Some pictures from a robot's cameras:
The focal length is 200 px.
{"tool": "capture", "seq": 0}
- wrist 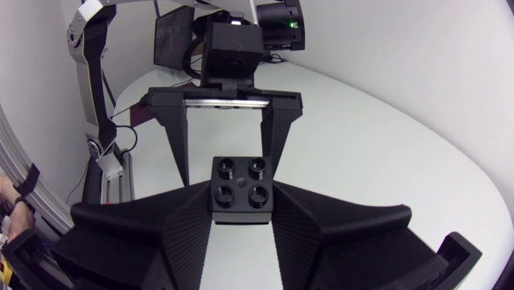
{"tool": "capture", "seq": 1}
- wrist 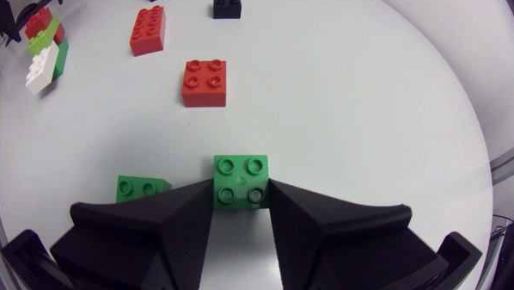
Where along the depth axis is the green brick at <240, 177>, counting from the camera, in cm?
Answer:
Roughly 11 centimetres.
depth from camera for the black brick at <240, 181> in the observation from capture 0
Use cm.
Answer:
The camera is 10 centimetres from the black brick at <240, 181> in the observation from capture 0.
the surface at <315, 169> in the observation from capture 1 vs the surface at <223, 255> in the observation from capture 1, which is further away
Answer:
I'd go with the surface at <315, 169> in the observation from capture 1.
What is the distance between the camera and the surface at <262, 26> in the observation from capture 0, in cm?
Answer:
The camera is 19 centimetres from the surface at <262, 26> in the observation from capture 0.
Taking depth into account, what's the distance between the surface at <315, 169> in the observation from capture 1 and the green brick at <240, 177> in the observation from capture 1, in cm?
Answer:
Around 6 centimetres.
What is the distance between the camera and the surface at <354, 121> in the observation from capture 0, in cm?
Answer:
Somewhere near 56 centimetres.
